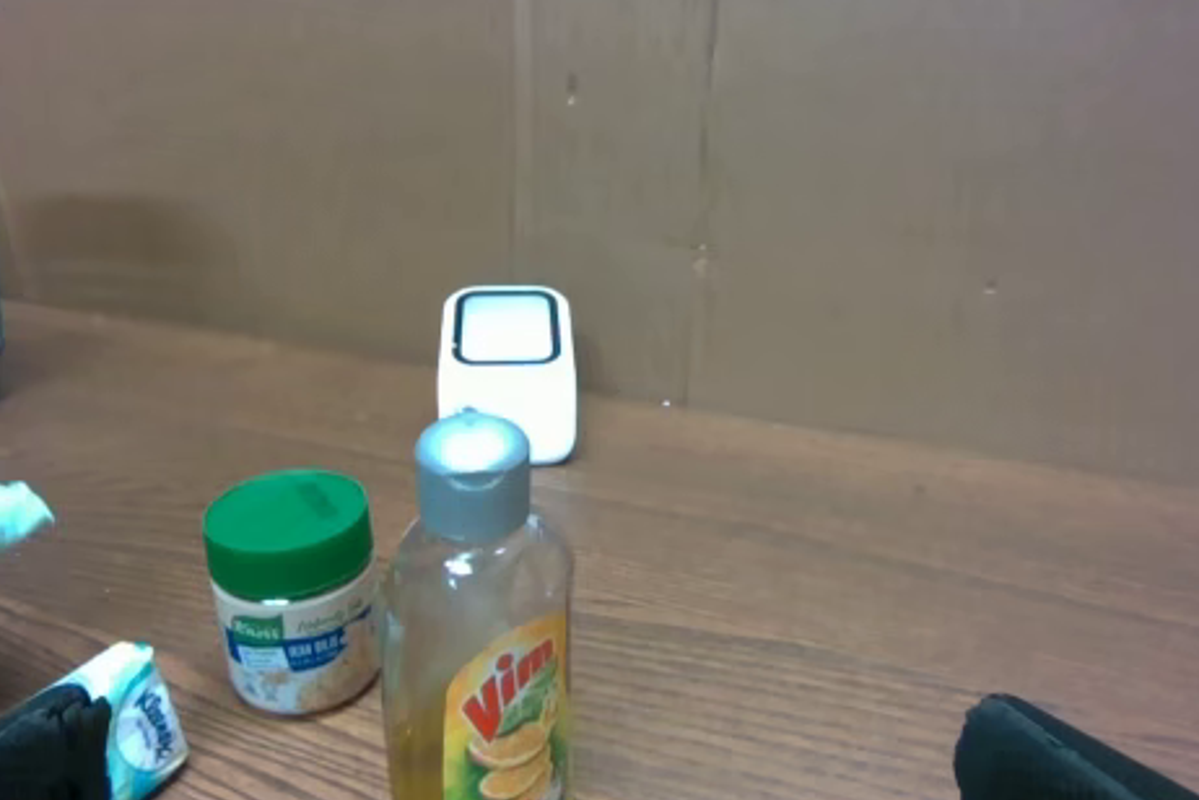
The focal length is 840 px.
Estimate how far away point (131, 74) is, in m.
0.759
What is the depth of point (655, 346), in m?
0.649
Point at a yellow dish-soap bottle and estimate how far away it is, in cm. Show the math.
Pixel: (476, 593)
Opposite edges: (382, 651), (567, 651)
Span in pixels = 567 - 382 = 185 px
Physical span ≈ 5.3 cm
Distance = focal length * physical span / span in pixels = 840 * 5.3 / 185 = 24.1 cm
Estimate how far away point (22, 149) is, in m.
0.853
